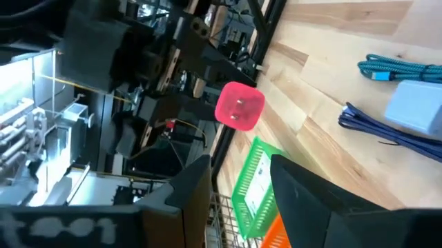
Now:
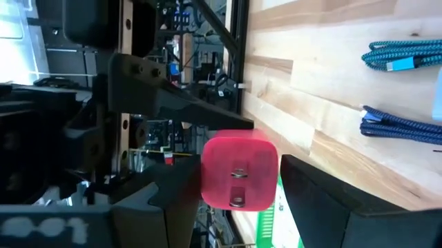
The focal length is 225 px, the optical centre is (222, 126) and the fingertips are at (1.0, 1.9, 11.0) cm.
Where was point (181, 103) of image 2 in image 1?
[218, 57]
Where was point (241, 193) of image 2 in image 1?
[238, 115]
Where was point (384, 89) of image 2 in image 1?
[365, 92]
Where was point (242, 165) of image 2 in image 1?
[243, 99]
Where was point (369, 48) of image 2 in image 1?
[366, 58]
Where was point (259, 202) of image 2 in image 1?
[246, 121]
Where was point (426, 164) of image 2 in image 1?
[373, 153]
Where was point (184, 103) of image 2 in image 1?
[220, 57]
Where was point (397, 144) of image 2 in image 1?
[360, 135]
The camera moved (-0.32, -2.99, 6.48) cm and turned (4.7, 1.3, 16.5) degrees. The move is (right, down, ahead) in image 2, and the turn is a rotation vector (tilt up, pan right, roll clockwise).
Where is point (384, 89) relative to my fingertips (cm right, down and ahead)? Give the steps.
Match in image 1: (365, 92)
Lens distortion: small
Corrected for the turn = (365, 92) rotated by (-4.7, -1.3, -16.5) degrees = (343, 74)
Disparity in x = 343 - 384 = -41 px
Pixels from centre = 343 - 222 = 121 px
Depth = (focal length * move right - pixels from centre * move ahead) / disparity = (225 * (-0.32) - 121 * 6.48) / (-41) = (-72 - 784.08) / (-41) = -856.08 / (-41) = 20.9 cm
Right of the camera ≈ 15.3 cm
Down from the camera ≈ -3.5 cm
From the fingertips = (right, down, depth) - fingertips = (15.3, -3.5, 20.9) - (1.0, 1.9, 11.0) = (14.3, -5.4, 9.9) cm
Would the fingertips close on that exact spot? no
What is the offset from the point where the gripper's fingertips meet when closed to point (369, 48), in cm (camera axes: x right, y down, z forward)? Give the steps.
Match in image 1: (366, 58)
Lens distortion: small
Corrected for the turn = (366, 58) rotated by (-4.7, -1.3, -16.5) degrees = (334, 43)
Disparity in x = 334 - 369 = -35 px
Pixels from centre = 334 - 222 = 112 px
Depth = (focal length * move right - pixels from centre * move ahead) / disparity = (225 * (-0.32) - 112 * 6.48) / (-35) = (-72 - 725.76) / (-35) = -797.76 / (-35) = 22.8 cm
Right of the camera ≈ 15.2 cm
Down from the camera ≈ -8.0 cm
From the fingertips = (right, down, depth) - fingertips = (15.2, -8.0, 22.8) - (1.0, 1.9, 11.0) = (14.2, -9.9, 11.8) cm
Would the fingertips close on that exact spot? no
